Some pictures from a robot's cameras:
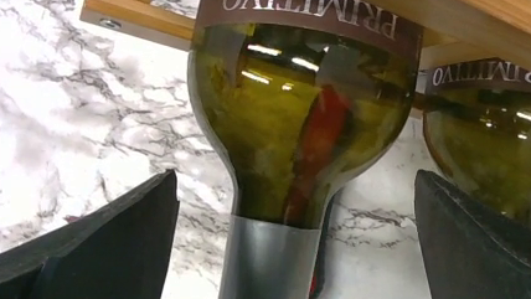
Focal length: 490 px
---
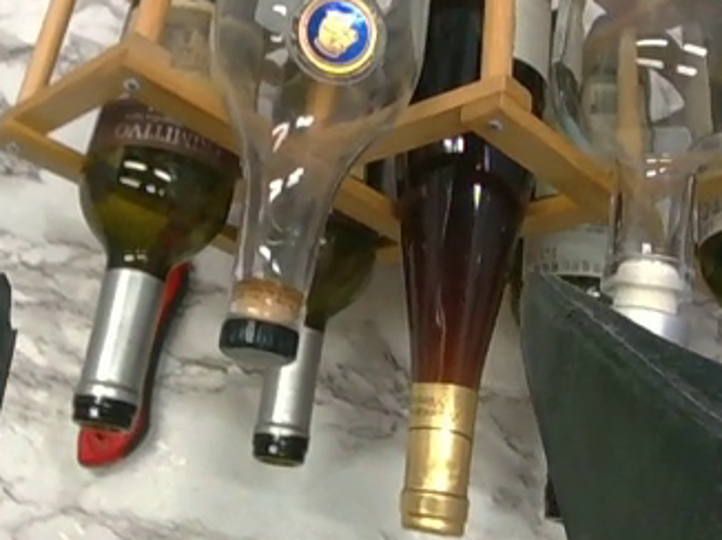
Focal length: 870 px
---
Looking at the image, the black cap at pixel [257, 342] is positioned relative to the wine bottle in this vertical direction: down.
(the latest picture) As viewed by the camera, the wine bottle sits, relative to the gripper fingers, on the left.
